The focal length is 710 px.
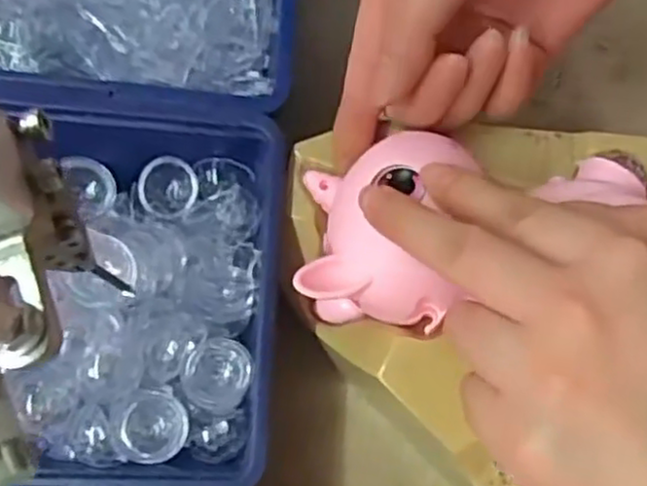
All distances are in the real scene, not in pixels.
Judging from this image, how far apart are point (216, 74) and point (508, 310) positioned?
17.8 cm

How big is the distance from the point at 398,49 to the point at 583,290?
0.110 m

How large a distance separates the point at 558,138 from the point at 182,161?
150 millimetres

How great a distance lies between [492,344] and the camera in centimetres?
19.2

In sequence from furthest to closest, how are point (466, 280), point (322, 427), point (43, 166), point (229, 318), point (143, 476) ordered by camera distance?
point (322, 427) > point (229, 318) > point (143, 476) > point (466, 280) > point (43, 166)

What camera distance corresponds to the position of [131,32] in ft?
1.009

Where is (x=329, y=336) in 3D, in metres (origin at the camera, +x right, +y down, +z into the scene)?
(0.003, 0.037, 0.279)

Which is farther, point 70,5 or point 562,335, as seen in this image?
point 70,5

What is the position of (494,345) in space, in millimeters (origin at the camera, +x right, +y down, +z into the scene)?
(48, 28, 191)

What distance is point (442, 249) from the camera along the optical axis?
0.209 metres

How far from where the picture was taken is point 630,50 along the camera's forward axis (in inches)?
13.40

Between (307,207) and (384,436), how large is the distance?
10.2 cm

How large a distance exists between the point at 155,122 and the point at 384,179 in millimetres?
95

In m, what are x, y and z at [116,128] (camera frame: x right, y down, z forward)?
(-0.077, -0.042, 0.282)

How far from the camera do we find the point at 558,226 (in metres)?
0.199

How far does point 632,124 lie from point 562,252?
0.178 m

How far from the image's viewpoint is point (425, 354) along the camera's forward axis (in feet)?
0.838

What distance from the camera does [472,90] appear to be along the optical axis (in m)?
0.254

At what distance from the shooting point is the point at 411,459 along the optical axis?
291mm

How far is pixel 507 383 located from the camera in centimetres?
18.2

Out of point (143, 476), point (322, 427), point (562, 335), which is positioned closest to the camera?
point (562, 335)

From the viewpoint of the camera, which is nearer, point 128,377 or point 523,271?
point 523,271

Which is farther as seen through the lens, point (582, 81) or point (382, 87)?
point (582, 81)
